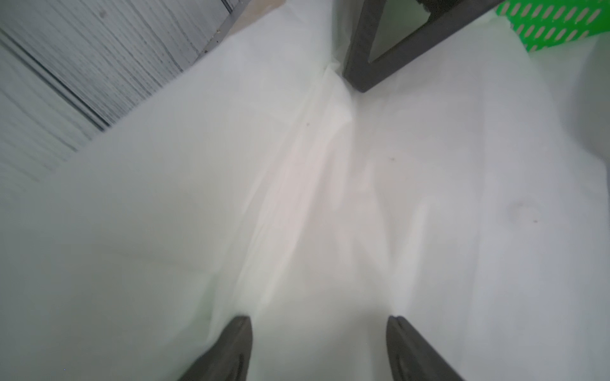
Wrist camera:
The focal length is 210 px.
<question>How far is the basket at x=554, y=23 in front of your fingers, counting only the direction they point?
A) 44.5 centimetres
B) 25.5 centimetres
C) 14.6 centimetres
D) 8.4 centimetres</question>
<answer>C</answer>
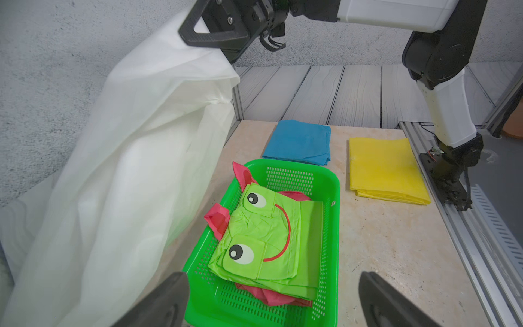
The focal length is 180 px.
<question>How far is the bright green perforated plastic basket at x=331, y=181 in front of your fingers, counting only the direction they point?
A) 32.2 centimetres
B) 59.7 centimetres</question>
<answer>A</answer>
